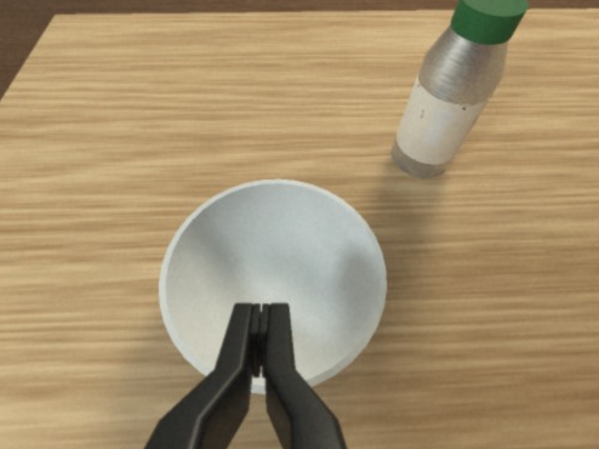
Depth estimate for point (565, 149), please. Roughly 25.1cm.
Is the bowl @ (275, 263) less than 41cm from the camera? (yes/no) Yes.
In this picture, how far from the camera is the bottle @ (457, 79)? Roughly 17.0cm.
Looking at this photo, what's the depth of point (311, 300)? Roughly 18.4cm.
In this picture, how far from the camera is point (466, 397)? Roughly 16.5cm.
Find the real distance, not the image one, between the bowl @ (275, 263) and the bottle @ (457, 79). Roughly 13.8cm.
